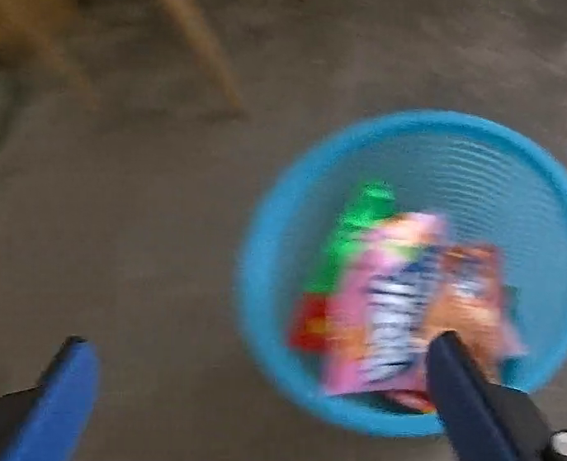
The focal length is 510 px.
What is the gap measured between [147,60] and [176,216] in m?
0.426

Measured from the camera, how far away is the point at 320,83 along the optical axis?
775 mm

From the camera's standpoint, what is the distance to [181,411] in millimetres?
579

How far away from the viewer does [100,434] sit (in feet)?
1.954

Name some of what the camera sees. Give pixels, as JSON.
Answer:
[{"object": "blue bin", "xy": [564, 200]}]

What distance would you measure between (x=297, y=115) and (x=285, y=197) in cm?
42.2

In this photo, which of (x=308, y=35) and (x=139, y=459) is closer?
(x=139, y=459)

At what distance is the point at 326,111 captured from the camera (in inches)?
29.10

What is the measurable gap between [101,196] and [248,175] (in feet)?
0.879

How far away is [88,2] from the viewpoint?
1264mm

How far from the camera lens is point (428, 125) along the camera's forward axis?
1.293 ft

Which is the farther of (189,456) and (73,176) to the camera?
(73,176)

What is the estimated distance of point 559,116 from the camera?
0.604 m

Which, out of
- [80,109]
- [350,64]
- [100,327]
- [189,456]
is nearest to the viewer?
[189,456]

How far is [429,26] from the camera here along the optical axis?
2.508ft

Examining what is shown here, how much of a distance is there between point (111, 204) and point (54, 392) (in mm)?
753

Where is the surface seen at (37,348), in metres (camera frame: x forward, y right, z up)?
(0.695, -0.367, -0.178)

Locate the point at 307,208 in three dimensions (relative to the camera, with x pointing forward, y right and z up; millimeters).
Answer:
(370, 17, 16)
